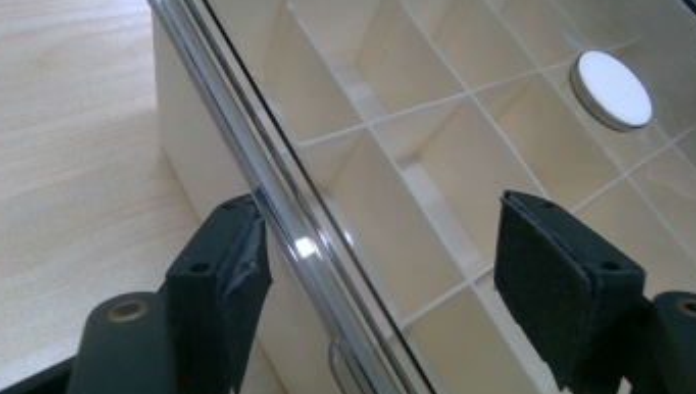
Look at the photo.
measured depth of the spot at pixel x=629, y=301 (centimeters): 6.9
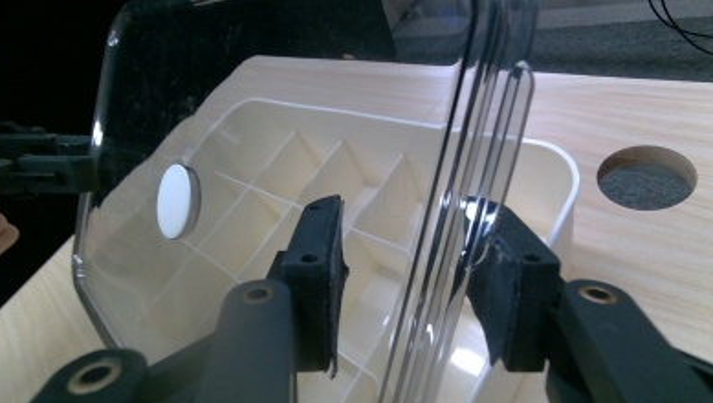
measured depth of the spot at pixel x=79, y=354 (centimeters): 36.9
